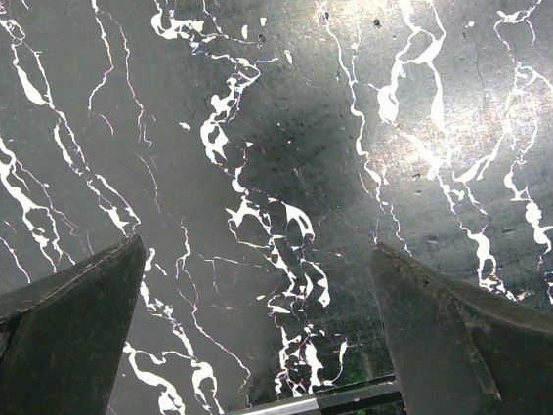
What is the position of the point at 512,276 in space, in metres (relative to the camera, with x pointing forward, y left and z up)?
(0.248, -0.149, -0.044)

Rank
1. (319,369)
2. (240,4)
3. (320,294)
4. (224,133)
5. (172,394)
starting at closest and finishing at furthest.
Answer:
(240,4) → (224,133) → (320,294) → (319,369) → (172,394)

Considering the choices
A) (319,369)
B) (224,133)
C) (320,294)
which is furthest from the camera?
(319,369)

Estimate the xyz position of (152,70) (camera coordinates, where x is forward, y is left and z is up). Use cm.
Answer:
(22.7, 7.5, 8.3)

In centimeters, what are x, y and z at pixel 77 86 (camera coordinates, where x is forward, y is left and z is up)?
(23.4, 12.6, 7.7)

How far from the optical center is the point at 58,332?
87 millimetres

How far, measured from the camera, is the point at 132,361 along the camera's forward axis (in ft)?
0.993

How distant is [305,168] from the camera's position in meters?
0.238

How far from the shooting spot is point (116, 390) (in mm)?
314

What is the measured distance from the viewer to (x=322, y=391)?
0.293 meters

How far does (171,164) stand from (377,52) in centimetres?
14.1

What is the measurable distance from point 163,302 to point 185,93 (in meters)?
0.151

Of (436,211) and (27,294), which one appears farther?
(436,211)

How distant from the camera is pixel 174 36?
220 millimetres

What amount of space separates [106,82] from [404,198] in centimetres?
19.9

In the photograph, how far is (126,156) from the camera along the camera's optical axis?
246 mm

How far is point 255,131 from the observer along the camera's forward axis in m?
0.233

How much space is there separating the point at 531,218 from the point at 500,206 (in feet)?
0.064

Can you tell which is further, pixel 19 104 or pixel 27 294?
pixel 19 104

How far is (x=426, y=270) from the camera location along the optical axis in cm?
10.9

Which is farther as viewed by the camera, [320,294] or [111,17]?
[320,294]

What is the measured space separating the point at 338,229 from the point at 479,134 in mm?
99

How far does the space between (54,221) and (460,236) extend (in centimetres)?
27.6
